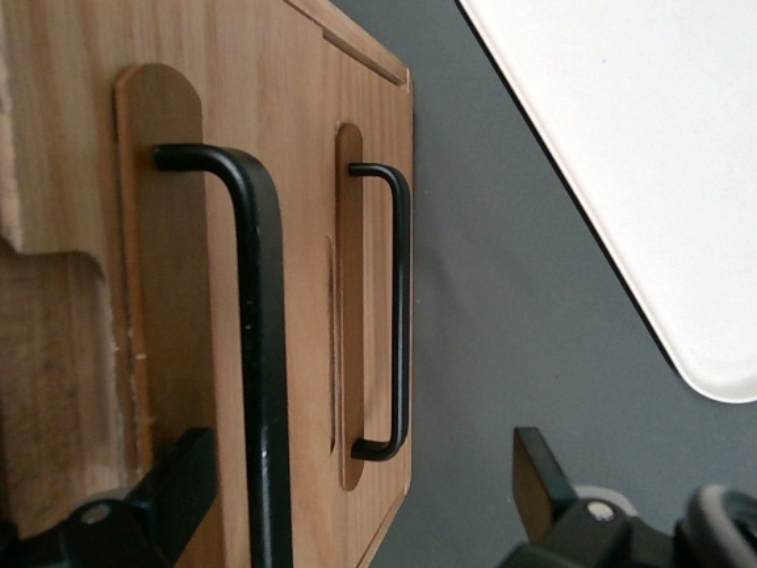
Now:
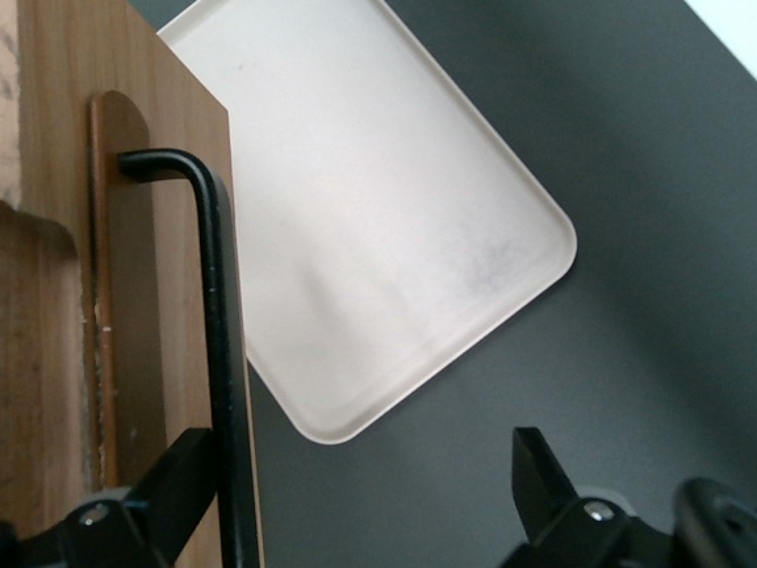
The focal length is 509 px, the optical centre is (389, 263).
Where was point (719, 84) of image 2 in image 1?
out of view
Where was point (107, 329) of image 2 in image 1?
moved
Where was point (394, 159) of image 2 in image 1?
out of view
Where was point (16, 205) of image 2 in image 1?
moved
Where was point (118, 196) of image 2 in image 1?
moved
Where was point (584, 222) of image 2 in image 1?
out of view
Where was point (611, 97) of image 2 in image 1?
out of view
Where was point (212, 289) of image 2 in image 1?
moved
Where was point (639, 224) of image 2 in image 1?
out of view
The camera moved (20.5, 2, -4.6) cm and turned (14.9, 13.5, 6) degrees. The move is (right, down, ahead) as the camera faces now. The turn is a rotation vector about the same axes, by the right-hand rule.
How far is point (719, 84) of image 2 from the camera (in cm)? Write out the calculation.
In image 1: out of view, so can't triangulate
Depth ≈ 41.1 cm
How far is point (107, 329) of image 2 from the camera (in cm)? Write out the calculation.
In image 1: it moved, so can't triangulate
Depth ≈ 14.3 cm
